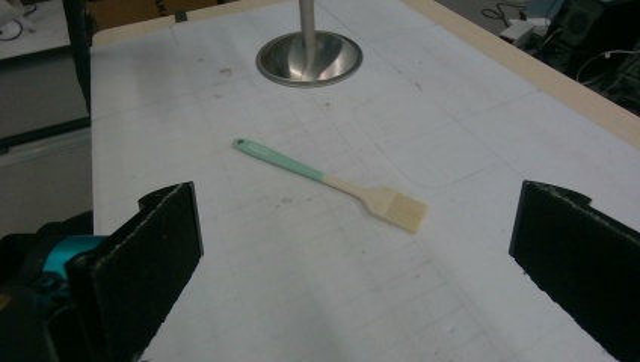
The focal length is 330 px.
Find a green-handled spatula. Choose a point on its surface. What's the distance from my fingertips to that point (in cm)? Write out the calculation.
Where the fingertips would meet: pixel (346, 199), depth ≈ 11.2 cm
Green-handled spatula: pixel (390, 205), depth ≈ 28.4 cm
Forward = object depth - fingertip depth = 28.4 - 11.2 = 17.2 cm
Right of the fingertips ≈ 5.2 cm
Down from the fingertips ≈ 1.6 cm
Straight-line distance = √(forward² + right² + down²) = √(17.2² + 5.2² + 1.6²) = 18.0 cm
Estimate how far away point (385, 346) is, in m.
0.218
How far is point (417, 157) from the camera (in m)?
0.328
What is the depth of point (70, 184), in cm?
112.5
